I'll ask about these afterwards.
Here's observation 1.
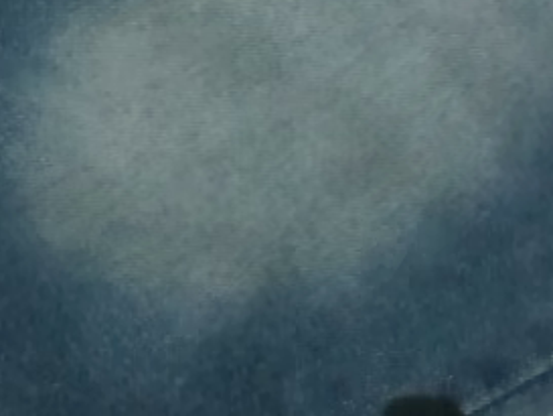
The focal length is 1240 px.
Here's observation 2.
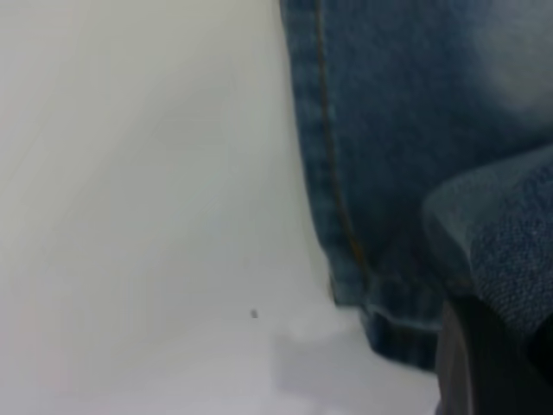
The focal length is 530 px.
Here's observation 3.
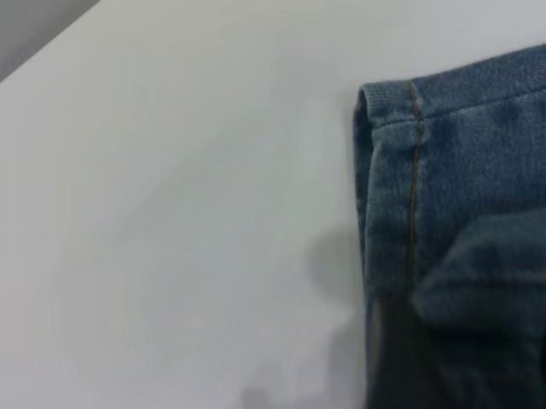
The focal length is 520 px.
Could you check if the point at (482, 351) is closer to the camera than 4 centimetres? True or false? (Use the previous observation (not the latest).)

False

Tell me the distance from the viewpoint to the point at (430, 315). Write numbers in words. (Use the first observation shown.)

Twenty-six centimetres

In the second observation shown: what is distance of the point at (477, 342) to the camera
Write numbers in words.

Ten centimetres

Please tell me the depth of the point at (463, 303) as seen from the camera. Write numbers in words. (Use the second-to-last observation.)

Twelve centimetres

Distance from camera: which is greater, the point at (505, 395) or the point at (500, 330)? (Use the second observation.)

The point at (500, 330)

